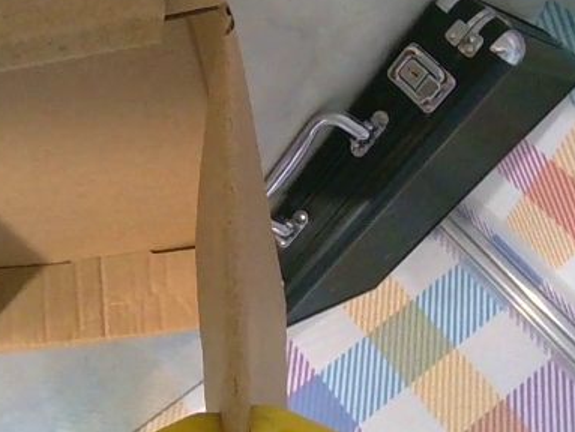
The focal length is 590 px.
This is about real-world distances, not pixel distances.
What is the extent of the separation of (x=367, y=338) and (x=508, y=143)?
42.3 cm

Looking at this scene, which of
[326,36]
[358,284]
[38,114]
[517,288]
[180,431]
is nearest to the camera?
[180,431]

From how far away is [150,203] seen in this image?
0.748ft

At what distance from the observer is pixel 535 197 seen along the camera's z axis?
713 mm

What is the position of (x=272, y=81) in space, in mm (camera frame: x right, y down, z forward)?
(-9, -75, 330)

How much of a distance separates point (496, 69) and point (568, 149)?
0.302 metres

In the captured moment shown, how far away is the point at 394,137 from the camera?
0.394 meters

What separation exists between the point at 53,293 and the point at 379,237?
0.269 metres

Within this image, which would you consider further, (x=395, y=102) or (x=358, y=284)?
(x=358, y=284)

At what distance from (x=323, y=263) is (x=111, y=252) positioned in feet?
0.664

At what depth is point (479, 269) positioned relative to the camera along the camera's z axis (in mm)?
879

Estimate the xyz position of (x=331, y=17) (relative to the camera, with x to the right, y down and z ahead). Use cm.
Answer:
(2.3, -10.7, 32.0)

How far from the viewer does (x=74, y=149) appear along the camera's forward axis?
18.3 cm

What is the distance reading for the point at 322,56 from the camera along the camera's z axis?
34.4cm

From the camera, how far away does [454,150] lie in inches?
16.29

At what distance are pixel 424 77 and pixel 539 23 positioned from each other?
0.231 m

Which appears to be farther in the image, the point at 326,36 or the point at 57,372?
the point at 57,372

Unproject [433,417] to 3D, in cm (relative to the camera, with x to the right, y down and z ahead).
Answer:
(19.4, 27.1, 80.7)

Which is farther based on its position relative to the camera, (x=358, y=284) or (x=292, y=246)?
(x=358, y=284)

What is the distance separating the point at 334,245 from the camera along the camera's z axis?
1.426 ft

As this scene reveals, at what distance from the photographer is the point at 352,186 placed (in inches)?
16.42

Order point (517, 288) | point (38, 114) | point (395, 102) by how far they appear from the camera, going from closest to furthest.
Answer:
point (38, 114) < point (395, 102) < point (517, 288)

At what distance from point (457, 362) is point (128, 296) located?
65.9 cm
